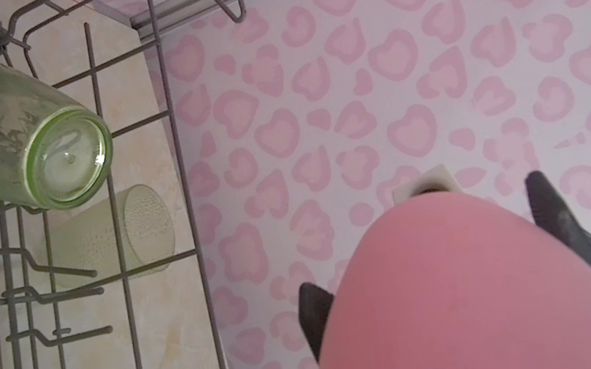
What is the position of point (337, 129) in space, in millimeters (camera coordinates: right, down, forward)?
(64, -80, 743)

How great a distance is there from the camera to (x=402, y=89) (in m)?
0.717

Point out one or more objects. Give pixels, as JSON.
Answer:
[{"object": "clear green tumbler", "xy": [18, 142]}]

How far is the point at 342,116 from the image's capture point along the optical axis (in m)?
0.740

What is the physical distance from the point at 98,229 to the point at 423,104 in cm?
47.8

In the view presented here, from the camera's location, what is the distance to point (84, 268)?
43.7 centimetres

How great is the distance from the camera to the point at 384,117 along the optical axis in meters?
0.725

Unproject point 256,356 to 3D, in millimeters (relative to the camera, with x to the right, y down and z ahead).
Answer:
(-60, 248, 787)

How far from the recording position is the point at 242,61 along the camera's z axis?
2.536 ft

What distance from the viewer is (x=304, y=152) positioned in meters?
0.756

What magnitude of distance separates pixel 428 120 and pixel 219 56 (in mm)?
342

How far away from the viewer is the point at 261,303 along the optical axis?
782 mm

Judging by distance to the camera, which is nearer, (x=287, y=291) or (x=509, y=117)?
(x=509, y=117)

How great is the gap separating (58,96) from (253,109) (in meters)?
0.473

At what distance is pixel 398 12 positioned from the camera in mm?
711

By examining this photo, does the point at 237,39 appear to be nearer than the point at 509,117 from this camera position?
No

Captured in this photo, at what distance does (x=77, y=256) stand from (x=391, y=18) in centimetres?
52.1
